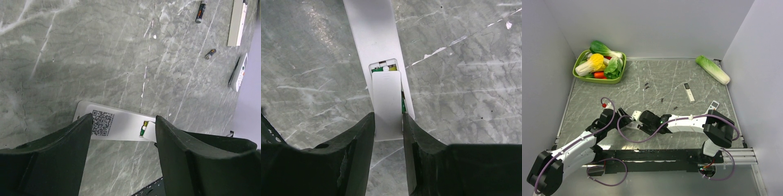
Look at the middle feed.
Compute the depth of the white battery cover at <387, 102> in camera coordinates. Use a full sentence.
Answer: Along the camera's viewing axis, the white battery cover at <387, 102> is 0.141 m out.
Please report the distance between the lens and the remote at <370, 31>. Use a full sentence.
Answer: The distance between the lens and the remote at <370, 31> is 0.126 m.
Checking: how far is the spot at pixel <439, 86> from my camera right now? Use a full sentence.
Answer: The spot at pixel <439, 86> lies at roughly 0.167 m from the camera.
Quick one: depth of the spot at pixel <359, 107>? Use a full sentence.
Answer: The spot at pixel <359, 107> has a depth from the camera of 0.167 m.
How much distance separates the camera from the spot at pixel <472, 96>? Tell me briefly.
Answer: The spot at pixel <472, 96> sits 0.173 m from the camera.
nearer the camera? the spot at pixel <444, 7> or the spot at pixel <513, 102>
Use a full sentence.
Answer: Checking the spot at pixel <444, 7> against the spot at pixel <513, 102>, the one with less depth is the spot at pixel <444, 7>.
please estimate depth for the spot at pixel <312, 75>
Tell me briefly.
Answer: The spot at pixel <312, 75> sits 0.154 m from the camera.
